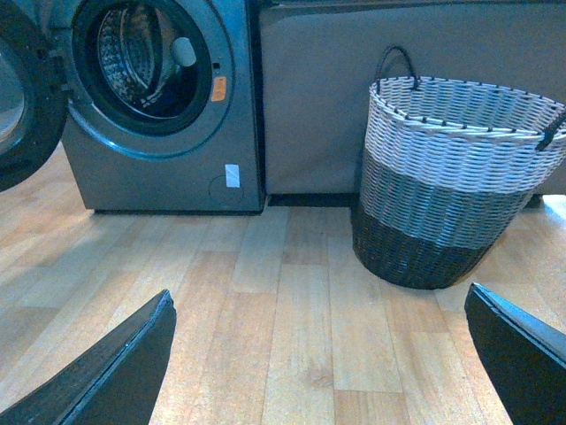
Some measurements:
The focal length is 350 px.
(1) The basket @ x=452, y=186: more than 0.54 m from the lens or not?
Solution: Yes.
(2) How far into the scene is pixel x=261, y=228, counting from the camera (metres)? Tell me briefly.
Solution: Relative to the camera, pixel x=261, y=228 sits at a depth of 1.091 m.
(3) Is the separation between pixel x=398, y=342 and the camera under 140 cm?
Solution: Yes.
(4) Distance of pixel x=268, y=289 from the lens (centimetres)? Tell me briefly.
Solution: The camera is separated from pixel x=268, y=289 by 87.7 cm.
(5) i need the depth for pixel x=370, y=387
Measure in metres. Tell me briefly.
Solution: From where the picture was taken, pixel x=370, y=387 is about 0.648 m away.
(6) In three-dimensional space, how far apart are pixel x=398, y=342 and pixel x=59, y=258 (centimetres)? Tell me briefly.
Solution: Straight-line distance, pixel x=398, y=342 to pixel x=59, y=258: 91.5 cm.
